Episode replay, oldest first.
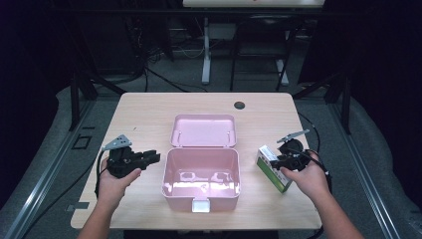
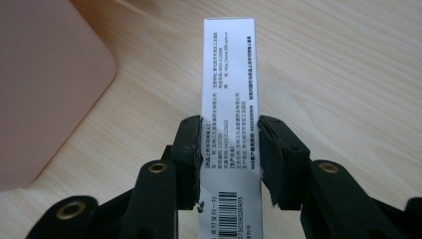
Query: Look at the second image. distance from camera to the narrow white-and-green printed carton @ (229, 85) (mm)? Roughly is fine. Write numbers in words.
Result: Ninety-six millimetres.
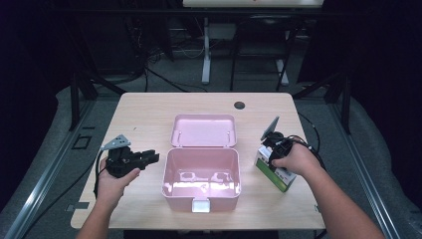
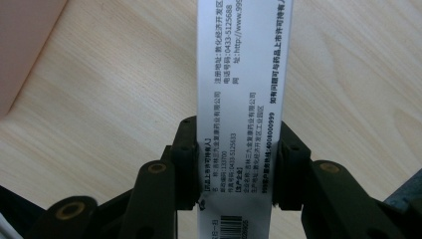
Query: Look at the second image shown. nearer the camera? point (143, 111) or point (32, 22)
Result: Point (32, 22).
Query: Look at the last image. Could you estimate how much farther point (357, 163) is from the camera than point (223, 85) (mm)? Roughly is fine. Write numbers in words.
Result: One hundred eight millimetres.
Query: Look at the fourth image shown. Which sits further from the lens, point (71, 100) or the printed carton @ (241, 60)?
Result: Point (71, 100).
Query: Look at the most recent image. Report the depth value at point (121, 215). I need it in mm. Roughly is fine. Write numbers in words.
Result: Sixty-two millimetres.
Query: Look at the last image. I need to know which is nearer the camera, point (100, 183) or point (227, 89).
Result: Point (227, 89).
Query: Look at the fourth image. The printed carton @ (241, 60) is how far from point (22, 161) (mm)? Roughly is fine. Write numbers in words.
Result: Two hundred nine millimetres.
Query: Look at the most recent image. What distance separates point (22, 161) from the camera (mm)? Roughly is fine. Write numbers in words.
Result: One hundred eighty millimetres.
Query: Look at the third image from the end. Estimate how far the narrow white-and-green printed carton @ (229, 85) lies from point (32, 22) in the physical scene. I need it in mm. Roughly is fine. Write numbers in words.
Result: One hundred fifteen millimetres.
